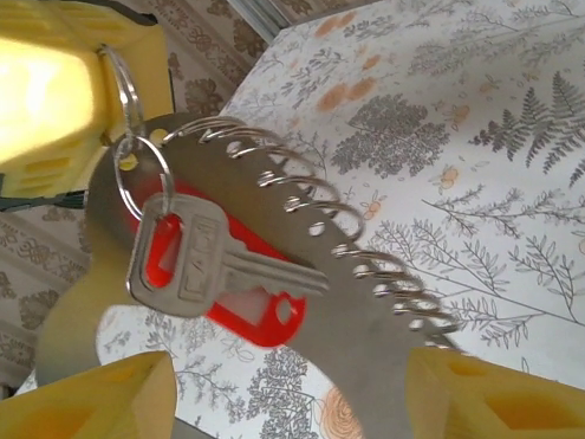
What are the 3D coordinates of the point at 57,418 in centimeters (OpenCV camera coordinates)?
(-3.7, 3.1, 7.3)

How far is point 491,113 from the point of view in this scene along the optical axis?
323mm

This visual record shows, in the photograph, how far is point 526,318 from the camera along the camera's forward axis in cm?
23.1

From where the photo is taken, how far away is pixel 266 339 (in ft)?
0.383

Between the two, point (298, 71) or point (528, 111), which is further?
point (298, 71)

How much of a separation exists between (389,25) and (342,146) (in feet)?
0.564

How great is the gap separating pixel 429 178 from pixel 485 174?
0.042 meters

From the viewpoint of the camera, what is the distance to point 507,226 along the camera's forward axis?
0.265m

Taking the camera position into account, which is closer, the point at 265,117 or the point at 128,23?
the point at 128,23

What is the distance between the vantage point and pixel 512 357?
0.225m

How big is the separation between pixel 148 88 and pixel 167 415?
7.2 centimetres

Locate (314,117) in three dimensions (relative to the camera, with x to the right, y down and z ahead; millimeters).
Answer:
(24, -111, 497)

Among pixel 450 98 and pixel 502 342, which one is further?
pixel 450 98

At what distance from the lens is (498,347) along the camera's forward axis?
0.763 feet

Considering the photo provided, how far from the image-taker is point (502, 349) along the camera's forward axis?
0.756 ft

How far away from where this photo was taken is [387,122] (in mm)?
401

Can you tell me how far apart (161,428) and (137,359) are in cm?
1.4
